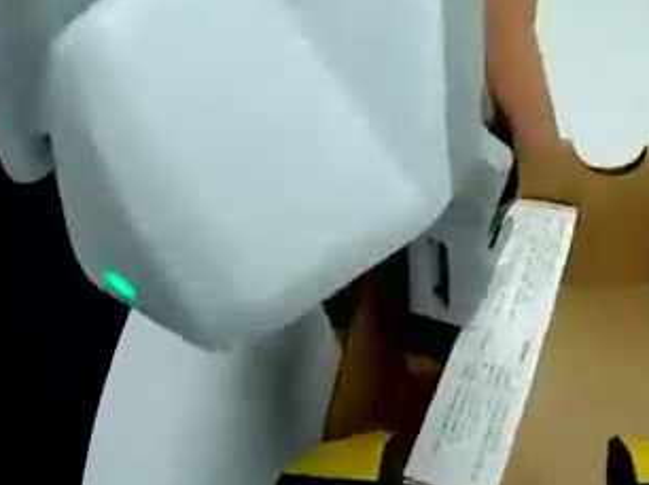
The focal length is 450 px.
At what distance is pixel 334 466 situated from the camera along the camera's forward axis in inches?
3.64

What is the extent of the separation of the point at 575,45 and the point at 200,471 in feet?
1.45

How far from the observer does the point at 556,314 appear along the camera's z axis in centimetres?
19.4

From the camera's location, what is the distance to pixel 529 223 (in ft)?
0.52

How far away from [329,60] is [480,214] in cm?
6.4

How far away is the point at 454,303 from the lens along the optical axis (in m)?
0.13

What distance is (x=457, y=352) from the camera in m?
0.14

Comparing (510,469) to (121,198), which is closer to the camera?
(121,198)

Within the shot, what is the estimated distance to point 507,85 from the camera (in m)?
0.11

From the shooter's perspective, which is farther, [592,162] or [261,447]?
[592,162]

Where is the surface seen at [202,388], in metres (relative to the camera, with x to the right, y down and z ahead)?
(-0.072, 0.078, 0.235)

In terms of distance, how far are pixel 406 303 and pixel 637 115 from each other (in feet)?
0.84

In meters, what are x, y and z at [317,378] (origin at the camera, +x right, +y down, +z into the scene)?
(-0.006, 0.066, 0.217)

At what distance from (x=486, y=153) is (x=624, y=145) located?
230mm

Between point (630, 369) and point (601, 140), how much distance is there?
16.9cm

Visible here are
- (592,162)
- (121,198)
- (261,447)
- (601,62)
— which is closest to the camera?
(121,198)

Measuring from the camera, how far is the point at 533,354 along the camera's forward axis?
0.13 m

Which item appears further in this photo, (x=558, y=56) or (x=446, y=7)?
(x=558, y=56)

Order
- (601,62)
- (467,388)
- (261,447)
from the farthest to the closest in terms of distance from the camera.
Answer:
(601,62) > (261,447) > (467,388)

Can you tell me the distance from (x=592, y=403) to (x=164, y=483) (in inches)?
8.68

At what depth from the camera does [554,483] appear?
0.15m

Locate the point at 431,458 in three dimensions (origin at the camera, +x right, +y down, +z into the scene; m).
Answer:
(0.027, 0.064, 0.118)

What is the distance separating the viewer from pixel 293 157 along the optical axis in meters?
0.06
